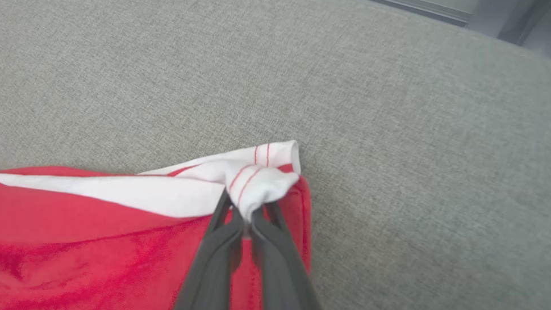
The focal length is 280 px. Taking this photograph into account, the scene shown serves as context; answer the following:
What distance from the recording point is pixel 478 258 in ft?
0.463

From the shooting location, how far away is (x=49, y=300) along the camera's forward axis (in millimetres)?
142

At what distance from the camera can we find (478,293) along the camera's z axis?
137 mm

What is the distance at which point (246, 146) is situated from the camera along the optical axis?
168mm

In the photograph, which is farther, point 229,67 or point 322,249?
point 229,67

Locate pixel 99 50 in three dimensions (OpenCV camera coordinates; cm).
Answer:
(-13.9, -8.3, 20.5)

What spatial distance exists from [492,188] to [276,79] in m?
0.128

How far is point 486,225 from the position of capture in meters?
0.145

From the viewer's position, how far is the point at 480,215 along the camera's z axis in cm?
14.7

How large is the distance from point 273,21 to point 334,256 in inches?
6.01

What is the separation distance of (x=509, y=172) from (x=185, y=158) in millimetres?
173

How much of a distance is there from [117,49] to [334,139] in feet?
0.580

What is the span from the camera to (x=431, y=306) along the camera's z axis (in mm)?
137

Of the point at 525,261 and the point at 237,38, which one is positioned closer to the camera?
the point at 525,261

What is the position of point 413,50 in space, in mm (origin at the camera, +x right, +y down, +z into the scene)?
(80, -61, 170)

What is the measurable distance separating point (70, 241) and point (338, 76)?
182 millimetres

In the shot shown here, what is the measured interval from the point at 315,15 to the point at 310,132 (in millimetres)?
83

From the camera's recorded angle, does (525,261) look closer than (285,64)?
Yes

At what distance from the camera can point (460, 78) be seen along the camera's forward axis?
163mm

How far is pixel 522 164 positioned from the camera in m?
0.152

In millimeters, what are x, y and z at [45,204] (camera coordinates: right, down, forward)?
(-133, 29, 149)
